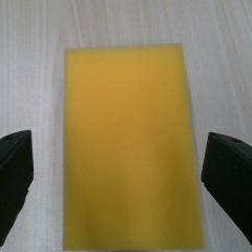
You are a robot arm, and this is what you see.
[request] Give me the range from the camera to the pale wooden table at x=20, y=79. In centimetres, please. Tell me briefly.
[reply] Around 15.9 cm.
[request] How far does the point at x=104, y=157 lie from the point of view of this shot, in centimetres? Tell me briefly.
[reply] About 11.8 cm from the camera.
[request] Is the point at x=251, y=99 nearer the camera than the yellow sponge at x=129, y=142, or is it the reverse? Tell me briefly.
[reply] Closer: the yellow sponge at x=129, y=142
[request] How far does the yellow sponge at x=129, y=142 sit from the pale wooden table at x=20, y=79, in centimetres? Tell me briefly.
[reply] Estimated: 9.9 cm.
